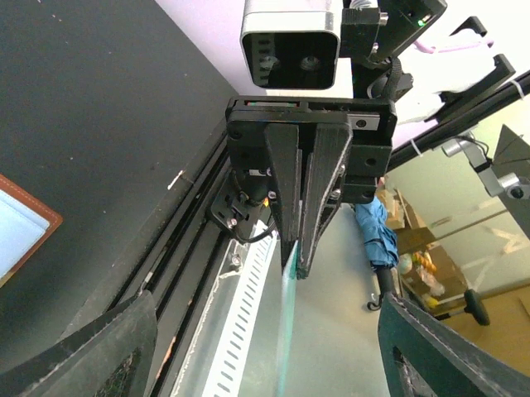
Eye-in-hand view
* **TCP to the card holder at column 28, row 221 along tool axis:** 5 inches.
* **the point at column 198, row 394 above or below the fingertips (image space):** Below.
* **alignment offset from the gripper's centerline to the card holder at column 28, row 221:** 7 inches to the left, then 2 inches down.
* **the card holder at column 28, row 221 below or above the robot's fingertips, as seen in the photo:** Above.
